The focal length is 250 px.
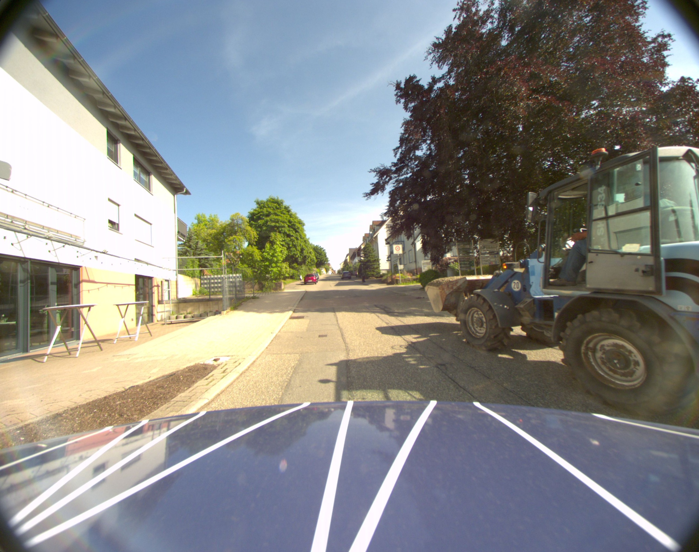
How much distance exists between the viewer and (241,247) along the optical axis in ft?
77.7

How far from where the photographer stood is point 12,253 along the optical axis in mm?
6041

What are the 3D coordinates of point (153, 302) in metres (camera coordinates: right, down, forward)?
(-10.47, 1.23, 13.01)

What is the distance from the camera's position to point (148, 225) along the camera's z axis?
13.0 metres

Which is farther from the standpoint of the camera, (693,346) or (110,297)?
(110,297)

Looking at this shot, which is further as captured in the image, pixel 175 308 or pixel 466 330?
pixel 175 308

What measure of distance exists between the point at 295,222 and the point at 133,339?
23.0 meters

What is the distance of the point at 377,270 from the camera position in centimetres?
4175

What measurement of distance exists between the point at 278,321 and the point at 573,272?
7708 millimetres

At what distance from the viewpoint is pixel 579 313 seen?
316 cm

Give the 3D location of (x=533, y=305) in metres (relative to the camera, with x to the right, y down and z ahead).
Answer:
(2.93, 0.44, 3.95)

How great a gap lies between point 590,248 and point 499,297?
1.52 m

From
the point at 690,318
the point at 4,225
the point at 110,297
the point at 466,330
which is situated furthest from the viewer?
the point at 110,297

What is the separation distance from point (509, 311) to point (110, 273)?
43.7 ft

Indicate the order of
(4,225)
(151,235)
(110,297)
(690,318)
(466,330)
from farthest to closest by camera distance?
(151,235), (110,297), (4,225), (466,330), (690,318)

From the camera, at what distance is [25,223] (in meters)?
6.29

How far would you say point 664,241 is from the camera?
2145 mm

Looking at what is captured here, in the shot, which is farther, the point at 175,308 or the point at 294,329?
the point at 175,308

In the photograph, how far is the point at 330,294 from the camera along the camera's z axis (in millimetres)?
18194

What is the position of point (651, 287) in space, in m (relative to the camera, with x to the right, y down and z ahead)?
(2.69, 0.08, 2.20)

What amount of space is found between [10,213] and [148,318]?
803 centimetres

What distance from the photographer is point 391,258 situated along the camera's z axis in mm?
37223

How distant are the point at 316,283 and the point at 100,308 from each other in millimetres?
25104
